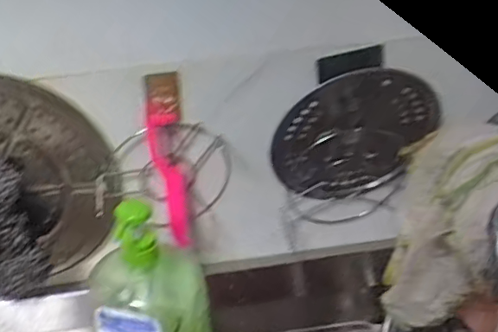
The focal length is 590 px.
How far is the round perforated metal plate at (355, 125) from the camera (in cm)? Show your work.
Edge pixels: (284, 185), (424, 80)
Actual size ≈ 17.5 cm
Size in pixels = √((424 - 284)² + (185 - 80)²) = 175 px
Distance from the camera = focal length · actual size / size in pixels = 590 · 17.5 / 175 = 59.0 cm
